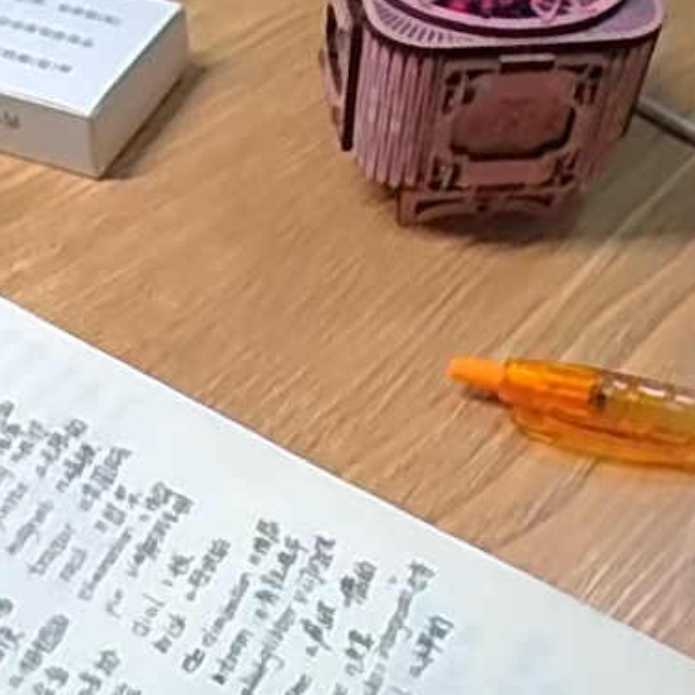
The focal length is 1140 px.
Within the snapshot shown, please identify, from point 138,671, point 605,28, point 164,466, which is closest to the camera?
point 138,671

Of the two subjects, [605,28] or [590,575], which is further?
[605,28]

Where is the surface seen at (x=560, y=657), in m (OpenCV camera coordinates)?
(0.037, 0.054, 0.199)

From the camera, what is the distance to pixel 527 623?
0.663 ft

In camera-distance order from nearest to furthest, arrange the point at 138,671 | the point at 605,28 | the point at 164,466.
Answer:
1. the point at 138,671
2. the point at 164,466
3. the point at 605,28

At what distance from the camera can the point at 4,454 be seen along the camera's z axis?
0.219 m

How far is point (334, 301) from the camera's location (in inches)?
10.67

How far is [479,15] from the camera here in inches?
9.99

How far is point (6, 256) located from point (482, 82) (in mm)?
119

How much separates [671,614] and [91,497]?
0.372 feet

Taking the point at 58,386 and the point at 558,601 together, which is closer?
the point at 558,601

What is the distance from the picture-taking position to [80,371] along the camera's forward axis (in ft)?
0.764

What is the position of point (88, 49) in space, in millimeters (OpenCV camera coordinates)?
(-68, -78, 298)

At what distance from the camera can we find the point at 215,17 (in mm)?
348

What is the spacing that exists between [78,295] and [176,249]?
0.092 ft

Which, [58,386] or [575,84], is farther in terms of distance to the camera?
[575,84]

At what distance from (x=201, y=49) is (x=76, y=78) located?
0.193 ft

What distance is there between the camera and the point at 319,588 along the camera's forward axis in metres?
0.206

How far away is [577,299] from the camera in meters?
0.277

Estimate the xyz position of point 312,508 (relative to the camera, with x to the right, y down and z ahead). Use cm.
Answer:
(-0.7, 3.1, 21.6)

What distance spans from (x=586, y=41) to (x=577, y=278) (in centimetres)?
5.6

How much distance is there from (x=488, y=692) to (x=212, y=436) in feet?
0.239

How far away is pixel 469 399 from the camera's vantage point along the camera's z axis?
0.826ft
